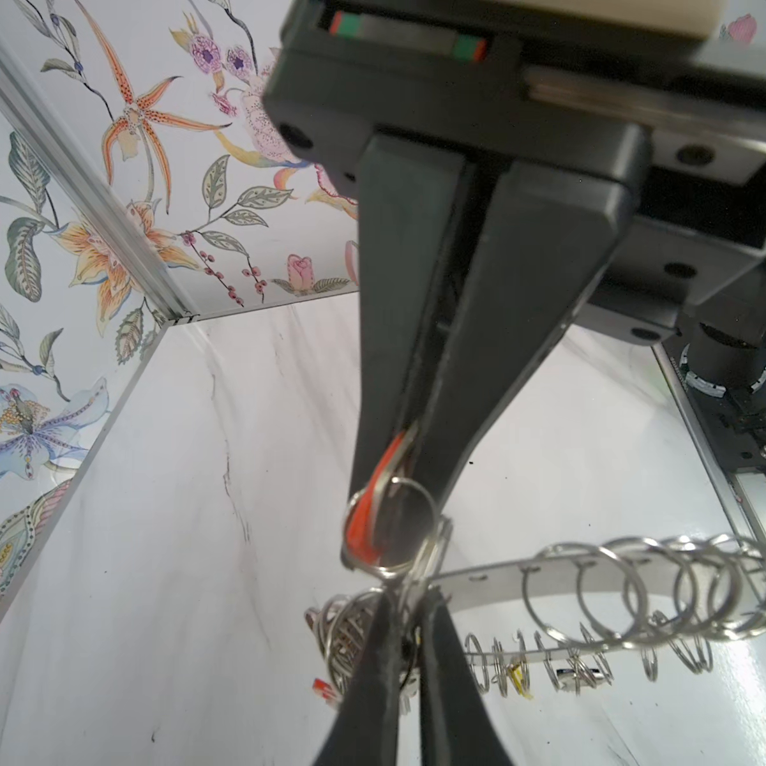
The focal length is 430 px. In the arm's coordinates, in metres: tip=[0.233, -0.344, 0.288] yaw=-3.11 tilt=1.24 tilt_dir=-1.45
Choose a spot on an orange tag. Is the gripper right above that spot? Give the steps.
Orange tag: at (364, 525)
Where the gripper would land: (511, 751)
Gap right in the image ≈ -0.002 m
Gap up in the image ≈ 0.009 m
Image right, in the arm's axes = (cos(yaw), sin(yaw)) = (cos(-3.11), sin(-3.11)) = (-1.000, -0.032)
Image up, in the arm's axes = (-sin(yaw), cos(yaw)) = (0.032, -1.000)
Move = gap right · image right + gap up · image up = -0.002 · (-1.000, -0.032) + 0.009 · (0.032, -1.000) = (0.002, -0.009) m
Target = tip + move = (0.233, -0.344) + (0.002, -0.009) = (0.235, -0.353) m
Length of the move = √(0.002² + (-0.009)²) = 0.009 m
Lined up (within 0.02 m)? 0.009 < 0.02, so yes
